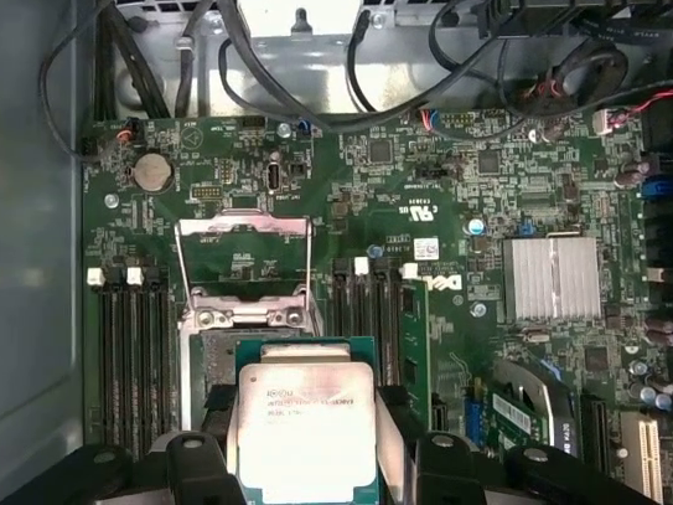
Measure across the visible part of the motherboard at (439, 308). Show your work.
Actual span ≈ 30.0 cm
Endpoints: (85, 305), (650, 311)
Span in pixels = √((650 - 85)² + (311 - 305)²) = 565 px
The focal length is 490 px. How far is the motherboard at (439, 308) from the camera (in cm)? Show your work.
Depth = focal length · actual span / span in pixels = 490 · 30.0 / 565 = 26.0 cm
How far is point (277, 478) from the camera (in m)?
0.152
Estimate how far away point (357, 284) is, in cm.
25.7
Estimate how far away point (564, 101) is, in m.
0.261
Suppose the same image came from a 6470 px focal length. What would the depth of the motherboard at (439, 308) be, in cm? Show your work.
Depth = focal length · actual span / span in pixels = 6470 · 30.0 / 565 = 343.5 cm
